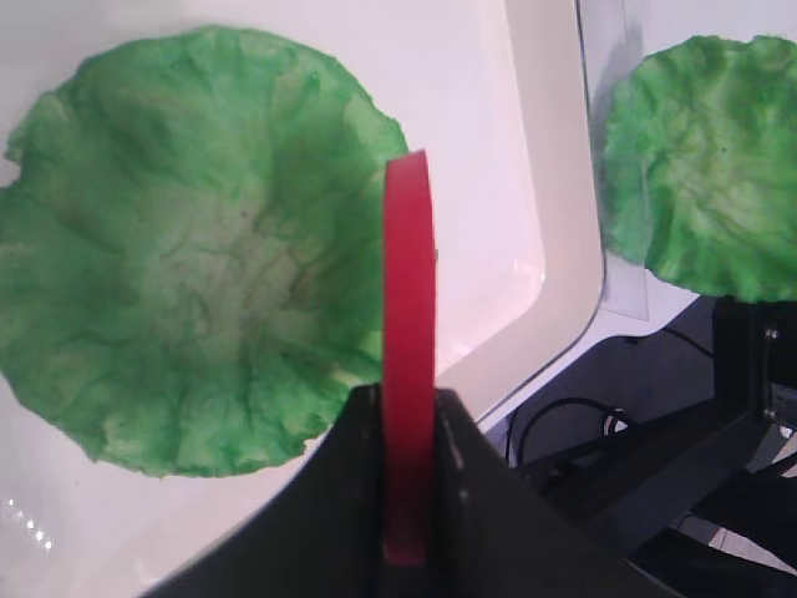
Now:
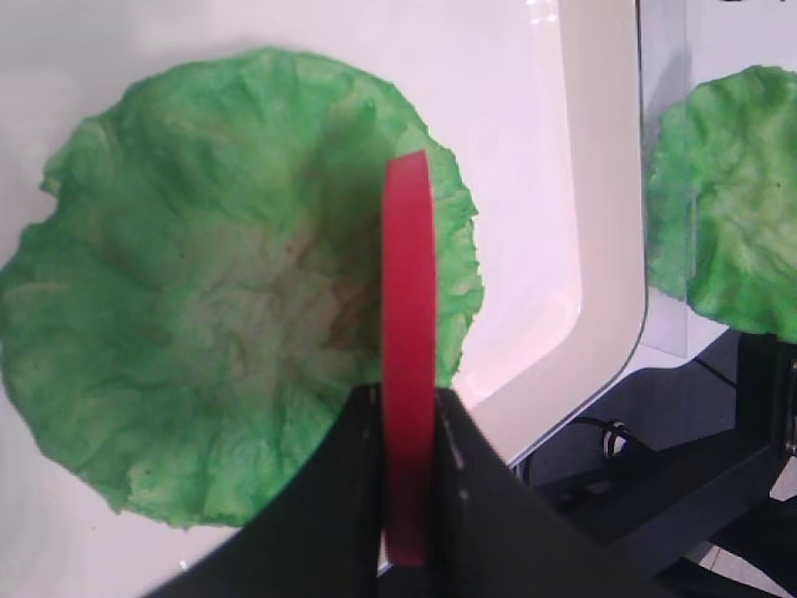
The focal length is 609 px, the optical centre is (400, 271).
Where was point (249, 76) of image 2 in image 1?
[195, 52]
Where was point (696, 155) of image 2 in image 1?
[648, 125]
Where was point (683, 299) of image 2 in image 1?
[641, 264]
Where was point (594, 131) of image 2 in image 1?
[545, 104]
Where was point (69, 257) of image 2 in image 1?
[35, 220]
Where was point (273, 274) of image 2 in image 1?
[230, 238]
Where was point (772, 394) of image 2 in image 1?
[747, 361]
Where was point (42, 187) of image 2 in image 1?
[7, 156]
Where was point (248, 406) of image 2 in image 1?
[214, 363]
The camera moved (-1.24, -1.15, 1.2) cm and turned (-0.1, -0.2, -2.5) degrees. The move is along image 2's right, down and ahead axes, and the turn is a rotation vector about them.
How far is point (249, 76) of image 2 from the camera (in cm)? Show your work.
Match in image 1: (195, 52)
Lens distortion: small
Without the rotation = (195, 52) rotated by (0.1, 0.2, 2.5) degrees = (207, 42)
Parallax in x = 207 − 249 = -42 px
Pixels from centre = 207 − 400 = -193 px
Depth = (focal length × move right − pixels from centre × move ahead) ÷ parallax = (609 × (-1.24) − (-193) × 1.2) ÷ (-42) = (-755.16 − (-231.6)) ÷ (-42) = -523.56 ÷ (-42) = 12.5 cm
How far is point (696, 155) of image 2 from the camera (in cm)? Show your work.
Match in image 1: (648, 125)
Lens distortion: small
Without the rotation = (648, 125) rotated by (0.1, 0.2, 2.5) degrees = (657, 135)
Parallax in x = 657 − 696 = -39 px
Pixels from centre = 657 − 400 = 257 px
Depth = (focal length × move right − pixels from centre × move ahead) ÷ parallax = (609 × (-1.24) − 257 × 1.2) ÷ (-39) = (-755.16 − 308.4) ÷ (-39) = -1063.56 ÷ (-39) = 27.3 cm
